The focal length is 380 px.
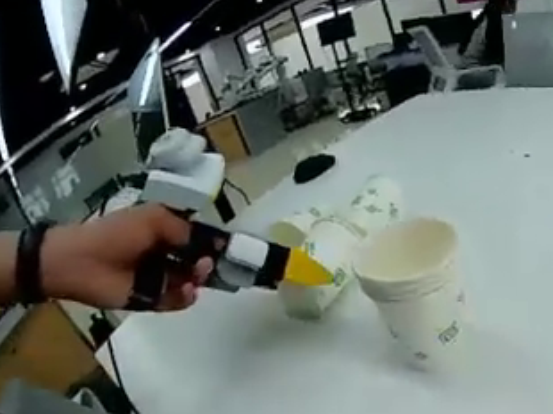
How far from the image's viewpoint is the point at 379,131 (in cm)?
91.5

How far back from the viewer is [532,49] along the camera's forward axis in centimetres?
119.2

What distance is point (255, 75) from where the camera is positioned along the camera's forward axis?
5.39 m

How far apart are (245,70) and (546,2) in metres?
4.41

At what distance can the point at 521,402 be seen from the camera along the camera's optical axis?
184 millimetres

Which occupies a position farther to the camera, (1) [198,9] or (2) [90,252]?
(1) [198,9]

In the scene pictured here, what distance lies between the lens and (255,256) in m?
0.31

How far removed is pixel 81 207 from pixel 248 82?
3085mm

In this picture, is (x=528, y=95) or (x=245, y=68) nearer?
(x=528, y=95)

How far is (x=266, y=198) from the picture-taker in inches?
30.87

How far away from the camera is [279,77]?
542.3cm

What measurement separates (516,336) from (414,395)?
0.10 metres

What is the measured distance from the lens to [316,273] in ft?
1.07

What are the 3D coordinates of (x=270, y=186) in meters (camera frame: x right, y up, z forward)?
(-0.061, 0.185, 3.419)

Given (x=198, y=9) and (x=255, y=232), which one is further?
(x=198, y=9)

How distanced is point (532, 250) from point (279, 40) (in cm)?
593.1

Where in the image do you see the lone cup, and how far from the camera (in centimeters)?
(421, 289), 20.4 centimeters

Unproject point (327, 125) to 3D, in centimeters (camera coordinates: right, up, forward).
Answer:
(61.4, 107.4, 486.2)
